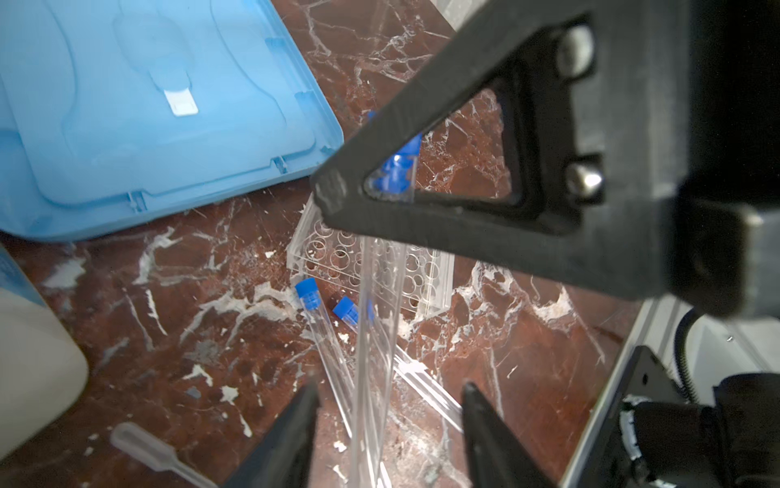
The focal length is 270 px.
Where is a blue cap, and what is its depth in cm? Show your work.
Pixel: (307, 288)
Edges: (303, 280), (315, 308)
Apparent size = sqrt((315 - 303)**2 + (308 - 280)**2) = 30 px
True size ~ 2.2 cm
Depth = focal length * true size / apparent size = 270 * 2.2 / 30 = 19.8 cm
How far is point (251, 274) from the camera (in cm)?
21.3
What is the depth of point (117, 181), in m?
0.20
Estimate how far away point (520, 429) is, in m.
0.24
